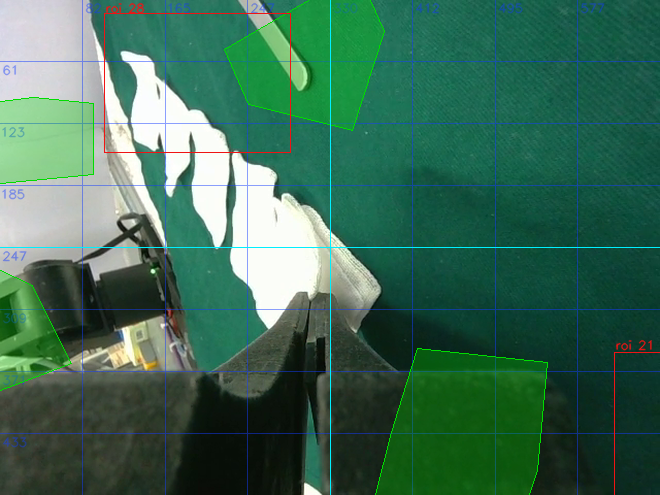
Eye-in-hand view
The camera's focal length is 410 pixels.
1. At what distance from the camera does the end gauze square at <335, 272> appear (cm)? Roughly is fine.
~15 cm.
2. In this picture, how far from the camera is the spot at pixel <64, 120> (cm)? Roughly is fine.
~55 cm.
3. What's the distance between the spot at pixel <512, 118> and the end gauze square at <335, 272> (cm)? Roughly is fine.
~8 cm.
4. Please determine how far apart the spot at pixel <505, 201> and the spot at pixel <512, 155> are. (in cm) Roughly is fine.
~1 cm.
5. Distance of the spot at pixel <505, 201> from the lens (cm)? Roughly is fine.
~9 cm.
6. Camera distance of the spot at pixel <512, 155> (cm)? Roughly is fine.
~8 cm.
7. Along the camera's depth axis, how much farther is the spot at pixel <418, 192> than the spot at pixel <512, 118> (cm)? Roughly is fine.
~3 cm.
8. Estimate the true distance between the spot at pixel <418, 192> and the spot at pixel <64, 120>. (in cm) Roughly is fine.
~61 cm.
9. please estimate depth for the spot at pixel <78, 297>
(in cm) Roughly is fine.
~38 cm.
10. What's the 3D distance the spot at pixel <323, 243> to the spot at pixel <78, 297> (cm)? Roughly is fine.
~33 cm.
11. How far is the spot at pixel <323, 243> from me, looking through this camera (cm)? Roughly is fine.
~15 cm.
